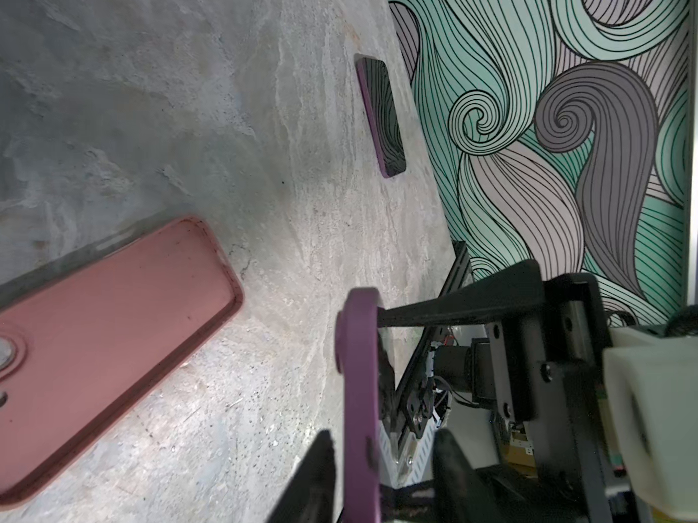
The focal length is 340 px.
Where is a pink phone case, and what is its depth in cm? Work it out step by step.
Pixel: (100, 332)
Edge pixels: (32, 293), (110, 426)
Span in pixels = √((110 - 32)² + (426 - 293)²) = 154 px
Actual span ≈ 7.6 cm
Distance = focal length × actual span / span in pixels = 340 × 7.6 / 154 = 16.8 cm
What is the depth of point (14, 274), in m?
0.159
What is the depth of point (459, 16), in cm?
57.3
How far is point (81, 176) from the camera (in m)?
0.184
